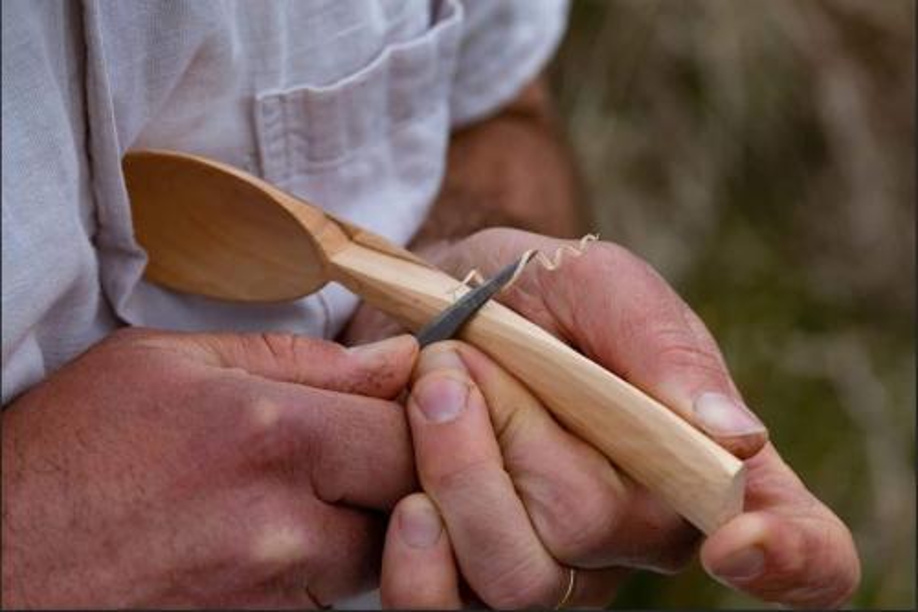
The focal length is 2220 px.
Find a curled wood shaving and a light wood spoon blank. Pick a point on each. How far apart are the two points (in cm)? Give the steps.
Curled wood shaving: at (529, 258), depth ~ 72.1 cm
Light wood spoon blank: at (316, 250), depth ~ 73.6 cm
Offset in the image plane ~ 7.0 cm
Depth offset = 73.6 - 72.1 = 1.5 cm
Distance = sqrt(offset in the image plane**2 + depth offset**2) = sqrt(7.0**2 + 1.5**2) = 7.2 cm
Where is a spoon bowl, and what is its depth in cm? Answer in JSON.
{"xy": [224, 230], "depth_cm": 75.9}
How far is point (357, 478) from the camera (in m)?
0.688
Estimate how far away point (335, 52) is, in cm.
77.0
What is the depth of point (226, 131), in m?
0.750
